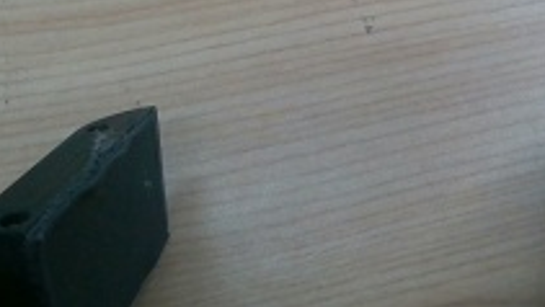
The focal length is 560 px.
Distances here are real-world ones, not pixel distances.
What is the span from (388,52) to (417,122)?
0.02 meters

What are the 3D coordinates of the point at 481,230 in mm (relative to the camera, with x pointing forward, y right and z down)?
(98, 38, 14)

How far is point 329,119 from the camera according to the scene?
11.0 cm

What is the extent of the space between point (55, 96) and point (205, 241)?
45mm

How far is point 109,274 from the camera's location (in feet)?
0.25

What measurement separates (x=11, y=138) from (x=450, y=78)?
0.288ft

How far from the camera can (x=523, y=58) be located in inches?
4.38

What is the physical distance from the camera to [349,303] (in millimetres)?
96

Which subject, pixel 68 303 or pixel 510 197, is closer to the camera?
pixel 68 303

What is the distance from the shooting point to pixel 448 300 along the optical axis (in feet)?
0.31

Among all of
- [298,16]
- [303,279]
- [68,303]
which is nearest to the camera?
[68,303]

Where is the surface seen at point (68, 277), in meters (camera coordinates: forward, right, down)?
(0.068, -0.023, 0.014)

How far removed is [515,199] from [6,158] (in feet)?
0.32

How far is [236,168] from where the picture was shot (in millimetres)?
108

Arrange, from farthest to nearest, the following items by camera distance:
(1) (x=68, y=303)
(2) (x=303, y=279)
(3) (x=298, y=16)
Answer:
(3) (x=298, y=16) > (2) (x=303, y=279) > (1) (x=68, y=303)

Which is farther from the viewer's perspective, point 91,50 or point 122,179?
point 91,50

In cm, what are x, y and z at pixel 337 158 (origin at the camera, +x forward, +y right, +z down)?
(10.7, 1.3, 0.1)

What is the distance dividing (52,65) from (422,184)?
0.08 m

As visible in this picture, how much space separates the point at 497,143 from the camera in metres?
0.10

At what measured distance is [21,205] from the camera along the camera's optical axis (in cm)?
6.7

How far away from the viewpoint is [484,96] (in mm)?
109

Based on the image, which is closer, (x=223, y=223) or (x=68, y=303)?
(x=68, y=303)
